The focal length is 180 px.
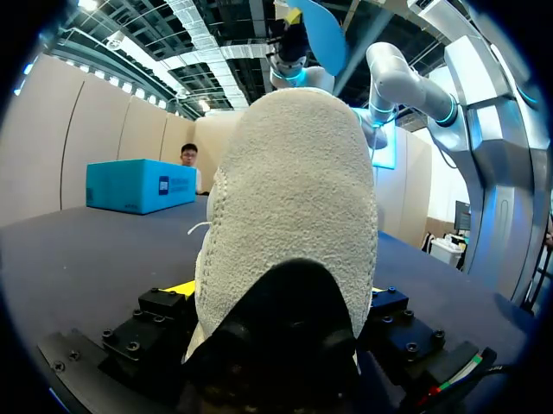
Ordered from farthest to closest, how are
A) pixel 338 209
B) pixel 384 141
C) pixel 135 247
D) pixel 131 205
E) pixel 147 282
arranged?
pixel 384 141, pixel 131 205, pixel 135 247, pixel 147 282, pixel 338 209

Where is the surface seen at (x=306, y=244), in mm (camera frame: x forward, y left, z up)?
(64, -11, -12)

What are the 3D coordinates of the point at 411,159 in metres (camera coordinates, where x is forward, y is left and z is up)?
(2.068, -2.029, 0.763)

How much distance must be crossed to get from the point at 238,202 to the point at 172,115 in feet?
9.53

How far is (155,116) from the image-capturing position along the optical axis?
1.83 m

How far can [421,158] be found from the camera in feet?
6.91

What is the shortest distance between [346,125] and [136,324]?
0.439 ft

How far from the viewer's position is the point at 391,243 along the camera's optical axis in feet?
1.11

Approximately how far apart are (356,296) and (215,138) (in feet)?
9.09

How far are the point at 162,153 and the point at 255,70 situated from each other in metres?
3.48

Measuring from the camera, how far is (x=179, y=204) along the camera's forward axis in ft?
1.91

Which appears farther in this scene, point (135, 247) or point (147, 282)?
point (135, 247)

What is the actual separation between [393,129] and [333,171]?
6.814 ft

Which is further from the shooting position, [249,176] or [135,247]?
[135,247]

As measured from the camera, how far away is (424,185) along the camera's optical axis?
7.189 ft

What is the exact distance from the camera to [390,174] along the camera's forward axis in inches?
79.70

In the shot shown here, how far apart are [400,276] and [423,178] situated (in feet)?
9.96

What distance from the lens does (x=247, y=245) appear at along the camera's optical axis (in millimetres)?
66

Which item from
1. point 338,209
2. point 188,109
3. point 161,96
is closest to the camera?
point 338,209

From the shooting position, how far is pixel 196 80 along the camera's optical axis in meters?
3.78

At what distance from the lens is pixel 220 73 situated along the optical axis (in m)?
3.34

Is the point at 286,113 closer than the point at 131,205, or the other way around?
the point at 286,113

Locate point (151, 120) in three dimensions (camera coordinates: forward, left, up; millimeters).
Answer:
(1793, 1628, 1209)
